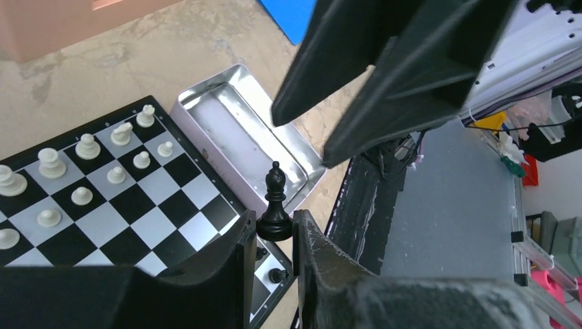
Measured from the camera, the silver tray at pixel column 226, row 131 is 400 millimetres away.
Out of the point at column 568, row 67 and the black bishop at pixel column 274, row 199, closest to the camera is the black bishop at pixel column 274, row 199.
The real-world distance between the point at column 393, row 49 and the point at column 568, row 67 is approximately 740 millimetres.
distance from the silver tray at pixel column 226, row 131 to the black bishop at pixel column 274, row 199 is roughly 280 millimetres
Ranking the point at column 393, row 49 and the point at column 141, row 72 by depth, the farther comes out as the point at column 141, row 72.
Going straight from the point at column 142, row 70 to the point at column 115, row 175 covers 150 millimetres.
